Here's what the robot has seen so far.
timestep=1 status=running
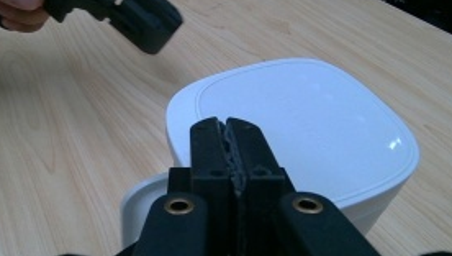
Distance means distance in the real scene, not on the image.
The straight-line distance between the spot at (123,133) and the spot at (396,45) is 33.2 cm.
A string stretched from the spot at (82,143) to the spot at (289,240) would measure 23.5 cm.
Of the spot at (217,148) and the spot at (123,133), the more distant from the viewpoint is the spot at (123,133).
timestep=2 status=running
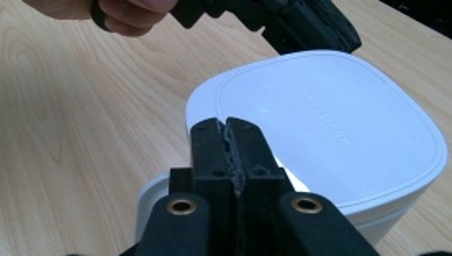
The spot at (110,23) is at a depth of 21.0 cm.
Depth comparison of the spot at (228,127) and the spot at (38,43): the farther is the spot at (38,43).
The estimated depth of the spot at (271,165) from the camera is 8.5 cm.
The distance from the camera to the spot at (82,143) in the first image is 26.7 cm.
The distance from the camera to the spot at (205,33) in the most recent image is 39.8 cm.
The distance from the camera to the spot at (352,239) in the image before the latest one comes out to 6.3 cm.
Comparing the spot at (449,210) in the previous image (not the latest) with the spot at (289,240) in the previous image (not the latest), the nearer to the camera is the spot at (289,240) in the previous image (not the latest).
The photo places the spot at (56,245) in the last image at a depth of 20.4 cm.
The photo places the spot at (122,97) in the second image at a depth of 30.4 cm.
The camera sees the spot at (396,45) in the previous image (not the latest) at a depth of 42.9 cm.
